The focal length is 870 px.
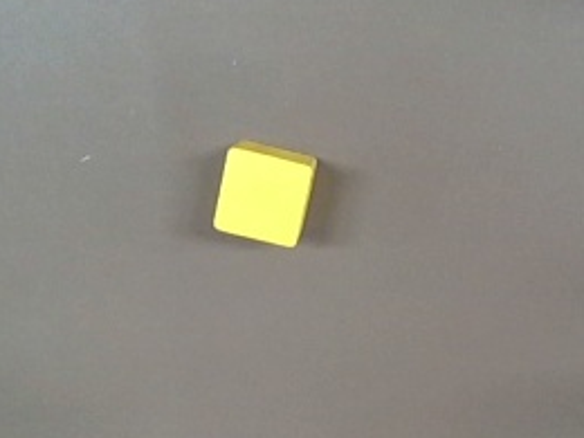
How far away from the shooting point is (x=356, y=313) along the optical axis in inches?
22.39

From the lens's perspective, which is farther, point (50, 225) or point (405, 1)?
point (50, 225)

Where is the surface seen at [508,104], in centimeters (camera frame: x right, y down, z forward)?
(13.4, -7.0, 53.6)

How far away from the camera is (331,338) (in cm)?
57.3

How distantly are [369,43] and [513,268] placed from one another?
168mm

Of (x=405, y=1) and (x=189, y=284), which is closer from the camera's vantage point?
(x=405, y=1)

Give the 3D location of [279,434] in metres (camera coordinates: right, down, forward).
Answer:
(-0.008, 0.148, 0.588)

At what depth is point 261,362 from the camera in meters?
0.580

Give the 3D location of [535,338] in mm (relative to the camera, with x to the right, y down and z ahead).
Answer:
(161, 79, 561)

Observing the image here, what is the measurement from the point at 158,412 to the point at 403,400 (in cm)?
16.8

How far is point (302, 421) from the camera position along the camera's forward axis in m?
0.585

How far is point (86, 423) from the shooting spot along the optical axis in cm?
59.9

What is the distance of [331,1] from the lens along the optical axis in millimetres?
535

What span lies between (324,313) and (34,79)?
234 mm

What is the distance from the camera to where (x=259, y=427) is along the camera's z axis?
58.9 centimetres

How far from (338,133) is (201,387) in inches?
7.63

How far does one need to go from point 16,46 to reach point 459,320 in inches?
12.88

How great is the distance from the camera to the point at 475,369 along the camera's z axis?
56.8cm

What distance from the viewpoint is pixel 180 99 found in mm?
554

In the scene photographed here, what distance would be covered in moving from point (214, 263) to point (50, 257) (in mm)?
108
